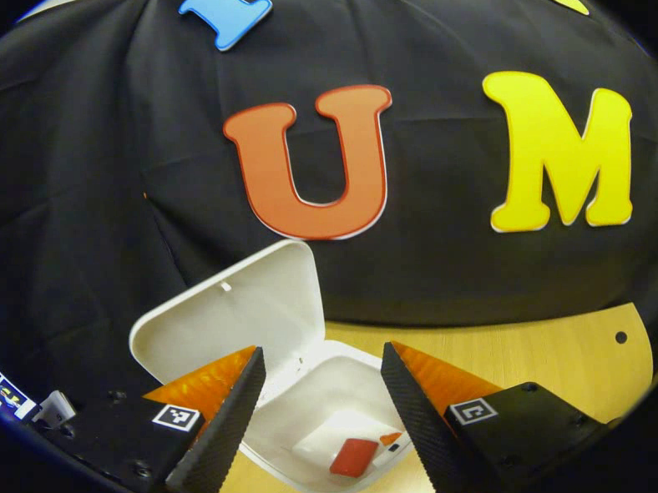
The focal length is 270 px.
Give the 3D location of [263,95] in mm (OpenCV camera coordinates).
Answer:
(-125, -326, 422)

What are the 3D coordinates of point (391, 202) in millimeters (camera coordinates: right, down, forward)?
(108, -86, 447)

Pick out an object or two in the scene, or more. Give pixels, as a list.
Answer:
- white desktop bin (315, 398)
- red pop can (353, 457)

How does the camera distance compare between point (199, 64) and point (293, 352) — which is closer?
point (293, 352)

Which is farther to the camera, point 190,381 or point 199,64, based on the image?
point 199,64

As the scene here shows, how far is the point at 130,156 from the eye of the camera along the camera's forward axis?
519mm

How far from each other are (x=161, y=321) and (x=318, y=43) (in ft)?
1.75

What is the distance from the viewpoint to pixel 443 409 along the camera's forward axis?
2.90 inches

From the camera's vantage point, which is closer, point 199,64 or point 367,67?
point 367,67

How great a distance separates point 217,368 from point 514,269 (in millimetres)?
542

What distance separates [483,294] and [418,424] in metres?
0.51

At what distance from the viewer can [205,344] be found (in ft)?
0.68

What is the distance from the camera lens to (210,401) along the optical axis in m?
0.08

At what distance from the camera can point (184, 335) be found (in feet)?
0.61

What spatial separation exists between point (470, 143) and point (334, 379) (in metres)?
0.46

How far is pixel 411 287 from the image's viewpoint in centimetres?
52.2

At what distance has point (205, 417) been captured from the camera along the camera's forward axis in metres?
0.07

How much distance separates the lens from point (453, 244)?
45.1 cm
